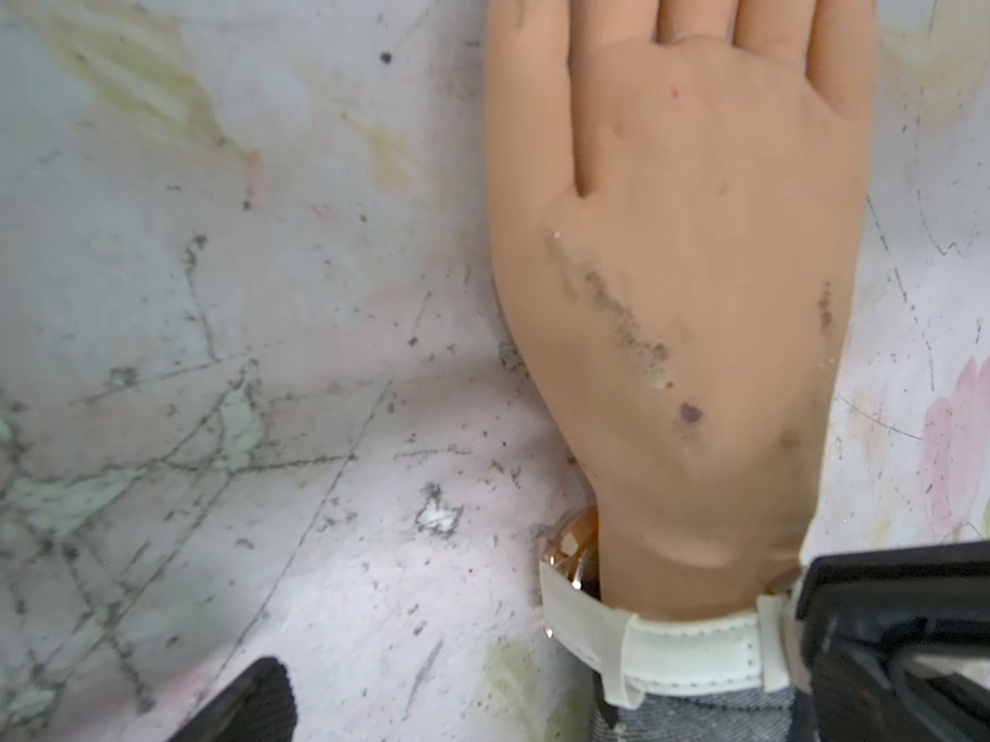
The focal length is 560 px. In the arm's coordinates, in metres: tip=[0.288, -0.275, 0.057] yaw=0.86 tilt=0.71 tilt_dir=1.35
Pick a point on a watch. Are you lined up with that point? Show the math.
Watch: pixel (726, 652)
Where the gripper would land if it went straight down: (442, 584)
Gap right in the image ≈ 0.041 m
Gap up in the image ≈ -0.008 m
Image right, in the arm's axes = (cos(yaw), sin(yaw)) = (cos(0.86), sin(0.86)) = (0.652, 0.758)
Image up, in the arm's axes = (-sin(yaw), cos(yaw)) = (-0.758, 0.652)
Move = gap right × image right + gap up × image up = 0.041 × (0.652, 0.758) + (-0.008) × (-0.758, 0.652) = (0.033, 0.026) m
New position = tip + move = (0.288, -0.275) + (0.033, 0.026) = (0.321, -0.249) m
Distance to move = √(0.033² + 0.026²) = 0.042 m
Lined up (within 0.02 m)? 0.042 ≥ 0.02, so no
